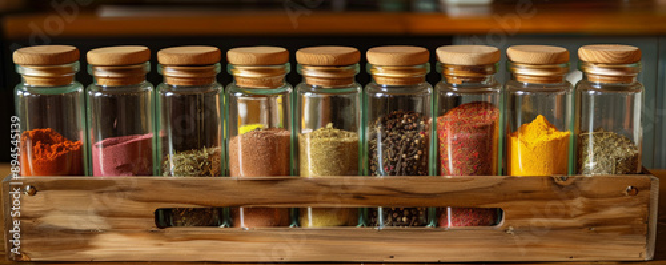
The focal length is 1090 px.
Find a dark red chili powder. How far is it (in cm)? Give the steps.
Position in the image: (469, 155)
Endpoints: (465, 225), (473, 101)
Span in pixels = √((473 - 465)² + (225 - 101)²) = 124 px
Actual span ≈ 8.2 cm
Depth = focal length × actual span / span in pixels = 1090 × 8.2 / 124 = 72.1 cm
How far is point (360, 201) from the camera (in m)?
0.714
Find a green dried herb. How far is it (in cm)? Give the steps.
Position in the image: (195, 169)
Endpoints: (193, 225), (195, 149)
Span in pixels = √((195 - 193)² + (225 - 149)²) = 76 px
Actual span ≈ 5.1 cm
Depth = focal length × actual span / span in pixels = 1090 × 5.1 / 76 = 73.1 cm
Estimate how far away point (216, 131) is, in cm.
74.2
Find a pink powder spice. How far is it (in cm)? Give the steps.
Position in the image: (123, 156)
Endpoints: (92, 161), (152, 151)
Span in pixels = √((152 - 92)² + (161 - 151)²) = 61 px
Actual span ≈ 4.1 cm
Depth = focal length × actual span / span in pixels = 1090 × 4.1 / 61 = 73.3 cm
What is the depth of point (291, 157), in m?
0.737
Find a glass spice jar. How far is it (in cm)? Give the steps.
Position in the image: (259, 125)
Endpoints: (259, 47), (260, 227)
Span in pixels = √((260 - 259)² + (227 - 47)²) = 180 px
Actual span ≈ 12.0 cm
Depth = focal length × actual span / span in pixels = 1090 × 12.0 / 180 = 72.7 cm
